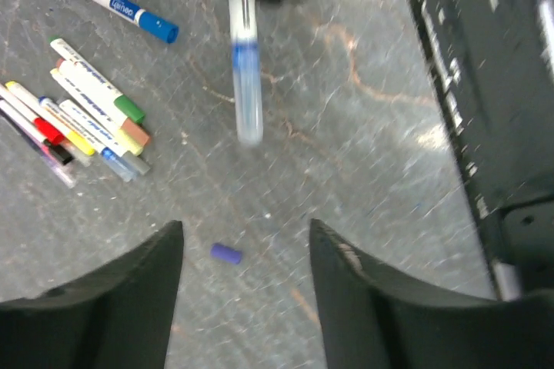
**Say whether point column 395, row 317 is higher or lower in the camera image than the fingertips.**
lower

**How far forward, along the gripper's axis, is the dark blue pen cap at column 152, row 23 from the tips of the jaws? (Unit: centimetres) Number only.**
20.6

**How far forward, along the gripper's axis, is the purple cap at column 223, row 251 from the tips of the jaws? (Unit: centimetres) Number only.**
8.2

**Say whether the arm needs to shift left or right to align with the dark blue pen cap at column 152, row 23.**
left

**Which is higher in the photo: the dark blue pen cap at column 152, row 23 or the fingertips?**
the dark blue pen cap at column 152, row 23

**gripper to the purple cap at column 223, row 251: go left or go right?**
left

